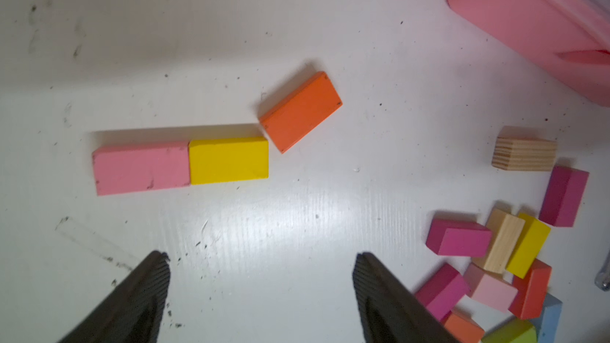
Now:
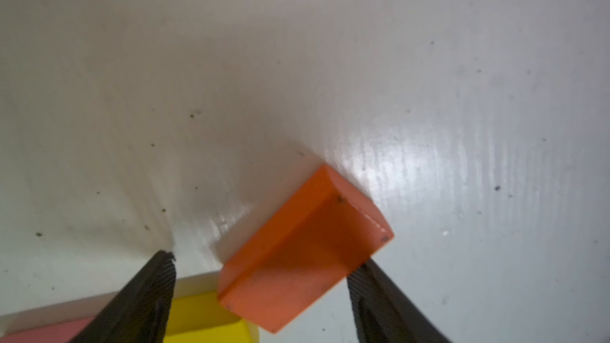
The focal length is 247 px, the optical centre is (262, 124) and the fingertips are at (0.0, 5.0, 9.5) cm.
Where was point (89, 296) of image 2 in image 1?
[176, 127]
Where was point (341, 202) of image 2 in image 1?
[326, 78]
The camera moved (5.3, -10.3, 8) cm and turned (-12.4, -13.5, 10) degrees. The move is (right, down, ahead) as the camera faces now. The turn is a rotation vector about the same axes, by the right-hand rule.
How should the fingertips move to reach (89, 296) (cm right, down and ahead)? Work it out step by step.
Same point in image 1: (176, 127)
Lens distortion: small
Without the rotation = (176, 127) rotated by (12.4, 13.5, -10) degrees = (234, 84)
Disparity in y = 84 - 296 = -212 px
Pixels from centre = 84 - 124 = -40 px
Depth = (focal length * move down - pixels from centre * move ahead) / disparity = (247 * (-10.3) - (-40) * 8) / (-212) = (-2544.1 - (-320)) / (-212) = -2224.1 / (-212) = 10.5 cm
Right of the camera ~ -7.4 cm
Down from the camera ~ 6.9 cm
From the fingertips = (right, down, depth) - fingertips = (-7.4, 6.9, 10.5) - (0.0, 5.0, 9.5) = (-7.4, 1.9, 1.0) cm
Between the fingers? no
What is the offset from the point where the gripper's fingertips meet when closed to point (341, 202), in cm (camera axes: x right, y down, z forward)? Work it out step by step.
Same point in image 1: (326, 78)
Lens distortion: small
Without the rotation = (326, 78) rotated by (12.4, 13.5, -10) degrees = (385, -7)
Disparity in y = -7 - 202 = -209 px
Pixels from centre = -7 - 124 = -131 px
Depth = (focal length * move down - pixels from centre * move ahead) / disparity = (247 * (-10.3) - (-131) * 8) / (-209) = (-2544.1 - (-1048)) / (-209) = -1496.1 / (-209) = 7.2 cm
Right of the camera ~ 2.3 cm
Down from the camera ~ 2.1 cm
From the fingertips = (right, down, depth) - fingertips = (2.3, 2.1, 7.2) - (0.0, 5.0, 9.5) = (2.3, -2.9, -2.3) cm
Between the fingers? no
